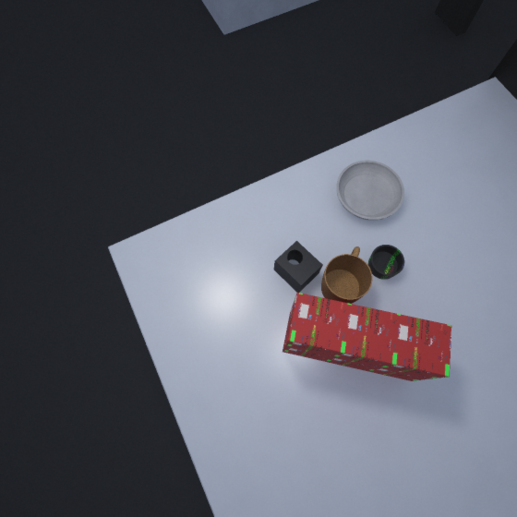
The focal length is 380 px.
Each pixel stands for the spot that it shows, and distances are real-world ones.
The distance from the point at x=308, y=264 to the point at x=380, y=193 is 0.227 meters.
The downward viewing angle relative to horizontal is 70°.
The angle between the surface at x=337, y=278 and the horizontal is 0°.
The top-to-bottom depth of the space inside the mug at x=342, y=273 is 0.062 meters.
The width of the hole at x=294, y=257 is 0.027 meters.
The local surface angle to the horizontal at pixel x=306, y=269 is 0°.
